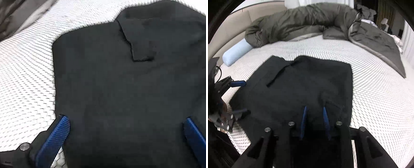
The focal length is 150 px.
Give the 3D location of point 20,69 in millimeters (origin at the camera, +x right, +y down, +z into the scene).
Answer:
(-178, -29, 277)

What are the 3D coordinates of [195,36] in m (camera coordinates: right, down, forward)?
(0.128, -0.067, 0.169)

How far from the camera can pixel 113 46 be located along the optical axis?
0.19 meters

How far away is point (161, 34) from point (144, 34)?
0.077 ft

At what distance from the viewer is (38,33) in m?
0.38

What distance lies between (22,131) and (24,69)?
147 millimetres

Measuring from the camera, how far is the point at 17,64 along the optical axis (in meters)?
0.30

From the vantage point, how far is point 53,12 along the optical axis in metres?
0.47

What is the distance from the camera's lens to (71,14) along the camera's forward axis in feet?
1.35

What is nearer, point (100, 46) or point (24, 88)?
point (100, 46)

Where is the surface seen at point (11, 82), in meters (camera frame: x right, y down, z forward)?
(-0.183, 0.000, 0.253)

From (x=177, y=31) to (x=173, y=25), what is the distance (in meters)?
0.01

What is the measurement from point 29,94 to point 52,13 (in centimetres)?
36.7

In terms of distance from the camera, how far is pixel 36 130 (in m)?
0.17

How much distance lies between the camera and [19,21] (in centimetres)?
43.4

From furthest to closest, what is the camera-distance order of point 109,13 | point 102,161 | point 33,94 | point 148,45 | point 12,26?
point 12,26 → point 109,13 → point 33,94 → point 148,45 → point 102,161

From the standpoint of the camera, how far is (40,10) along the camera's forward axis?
474 millimetres

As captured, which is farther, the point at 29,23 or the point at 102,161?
the point at 29,23

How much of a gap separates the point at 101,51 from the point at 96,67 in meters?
0.03

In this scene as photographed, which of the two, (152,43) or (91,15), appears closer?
(152,43)

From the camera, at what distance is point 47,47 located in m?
0.31

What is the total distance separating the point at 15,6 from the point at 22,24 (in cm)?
8.8

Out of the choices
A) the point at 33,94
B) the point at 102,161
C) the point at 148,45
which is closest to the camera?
the point at 102,161
